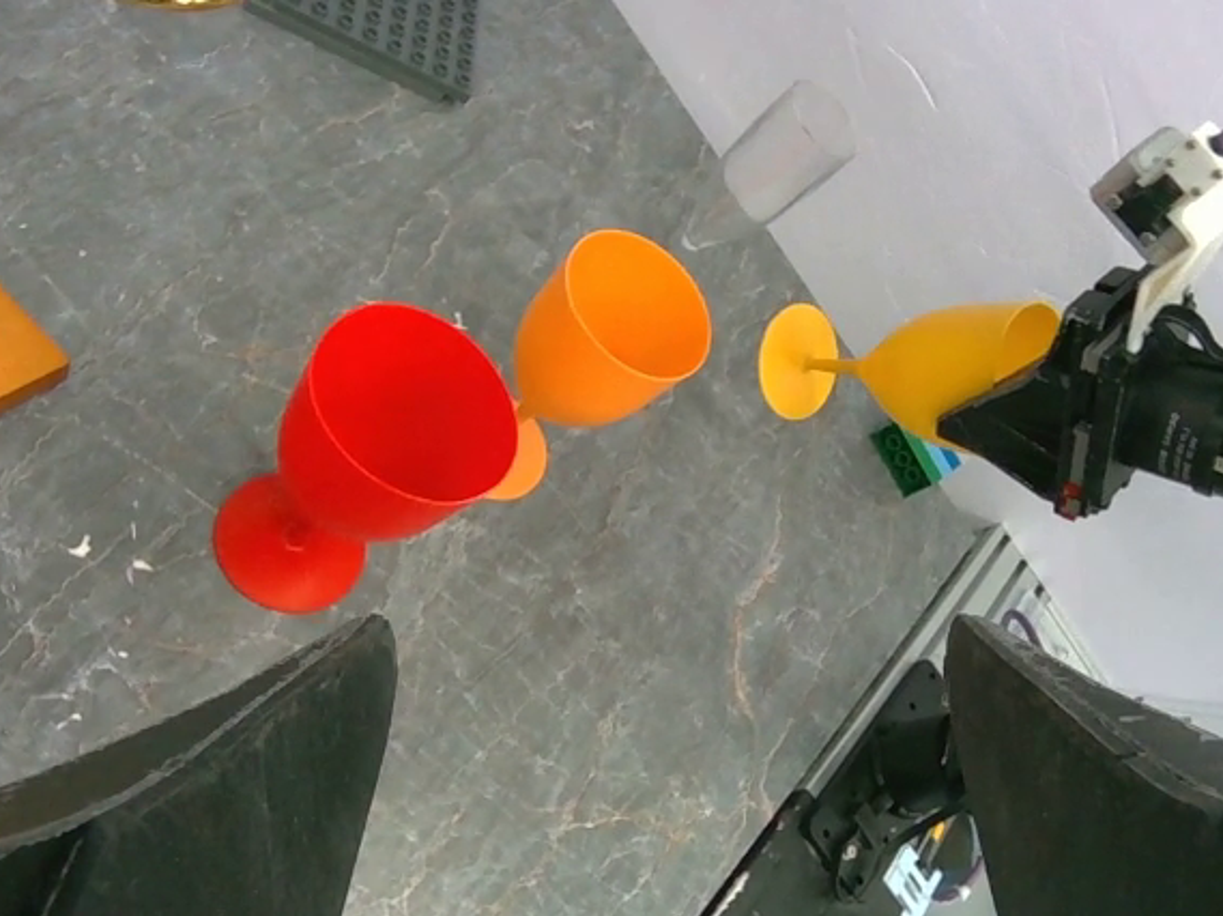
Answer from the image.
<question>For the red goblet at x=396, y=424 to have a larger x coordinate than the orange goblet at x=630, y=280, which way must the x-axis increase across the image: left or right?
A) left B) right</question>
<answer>A</answer>
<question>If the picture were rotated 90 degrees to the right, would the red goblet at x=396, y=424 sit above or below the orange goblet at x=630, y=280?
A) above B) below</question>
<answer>A</answer>
